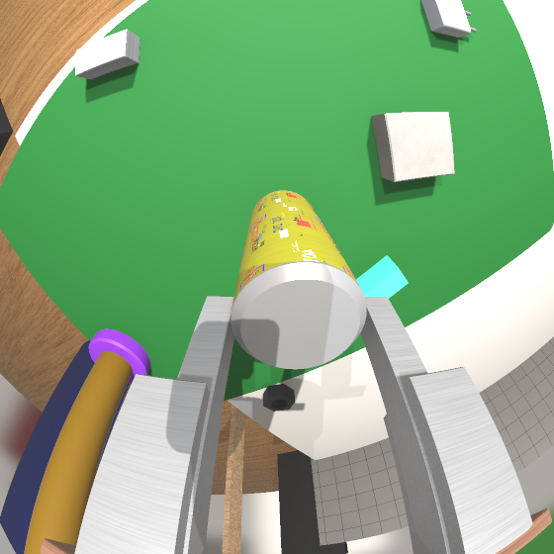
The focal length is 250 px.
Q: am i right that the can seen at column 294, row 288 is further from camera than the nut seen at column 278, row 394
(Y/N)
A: N
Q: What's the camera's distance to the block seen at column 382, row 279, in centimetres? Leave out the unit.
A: 21.0
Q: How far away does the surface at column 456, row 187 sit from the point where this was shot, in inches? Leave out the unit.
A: 7.5
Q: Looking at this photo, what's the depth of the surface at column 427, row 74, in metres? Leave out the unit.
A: 0.138
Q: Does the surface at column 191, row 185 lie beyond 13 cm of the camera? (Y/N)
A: Y
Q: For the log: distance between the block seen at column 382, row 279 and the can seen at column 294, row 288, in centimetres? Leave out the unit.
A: 15.6
